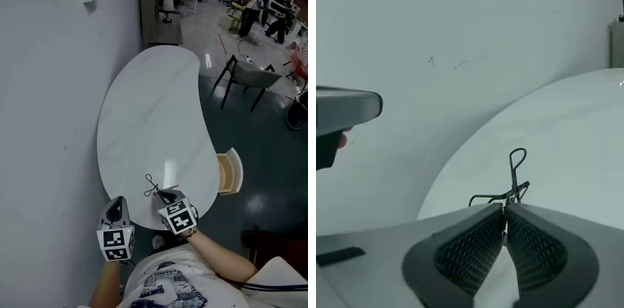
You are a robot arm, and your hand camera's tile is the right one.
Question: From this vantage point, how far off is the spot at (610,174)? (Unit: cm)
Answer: 20.2 centimeters from the camera.

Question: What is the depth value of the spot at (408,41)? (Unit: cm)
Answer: The depth is 30.1 centimeters.

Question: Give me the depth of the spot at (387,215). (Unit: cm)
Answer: That's 44.4 centimeters.

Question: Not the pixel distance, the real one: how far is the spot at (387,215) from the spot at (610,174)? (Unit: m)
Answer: About 0.546 meters, straight-line.

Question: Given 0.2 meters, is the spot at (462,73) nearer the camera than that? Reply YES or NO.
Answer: NO.

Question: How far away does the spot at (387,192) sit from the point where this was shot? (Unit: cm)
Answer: The camera is 42.3 centimeters from the spot at (387,192).

